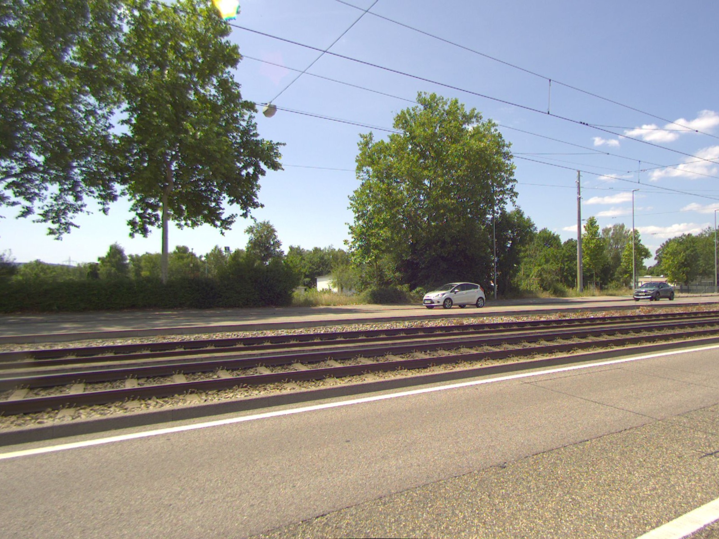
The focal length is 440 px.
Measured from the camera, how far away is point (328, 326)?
515 inches

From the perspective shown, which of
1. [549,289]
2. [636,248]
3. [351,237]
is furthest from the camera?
[636,248]

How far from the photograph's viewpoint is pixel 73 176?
2249cm

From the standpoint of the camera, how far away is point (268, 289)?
25946 mm

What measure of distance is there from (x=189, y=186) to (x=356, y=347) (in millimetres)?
21306

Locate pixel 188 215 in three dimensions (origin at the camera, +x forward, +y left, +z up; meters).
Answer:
(25.65, 9.66, 2.93)

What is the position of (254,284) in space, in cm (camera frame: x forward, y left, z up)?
(2564, 596, -85)

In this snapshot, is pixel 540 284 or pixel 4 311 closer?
pixel 4 311

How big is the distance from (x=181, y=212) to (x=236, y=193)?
5363 mm

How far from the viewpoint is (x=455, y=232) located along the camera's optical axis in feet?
110

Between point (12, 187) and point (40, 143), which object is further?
point (12, 187)

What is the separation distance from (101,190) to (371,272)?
803 inches

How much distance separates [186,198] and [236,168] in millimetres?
3291

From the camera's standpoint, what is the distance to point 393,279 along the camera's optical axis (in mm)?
36312

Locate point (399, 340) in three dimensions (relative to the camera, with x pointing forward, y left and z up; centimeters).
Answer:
(1017, -93, -157)

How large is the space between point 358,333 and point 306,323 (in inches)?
72.8

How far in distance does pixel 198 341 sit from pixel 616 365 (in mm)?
8644

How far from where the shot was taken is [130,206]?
87.0ft

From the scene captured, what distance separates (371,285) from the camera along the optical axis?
30214mm

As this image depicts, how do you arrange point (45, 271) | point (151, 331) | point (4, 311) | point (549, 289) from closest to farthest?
point (151, 331)
point (4, 311)
point (45, 271)
point (549, 289)

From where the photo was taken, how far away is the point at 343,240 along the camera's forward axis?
101 feet

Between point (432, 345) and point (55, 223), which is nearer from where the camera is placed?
point (432, 345)

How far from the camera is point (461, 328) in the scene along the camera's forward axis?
12.2 meters
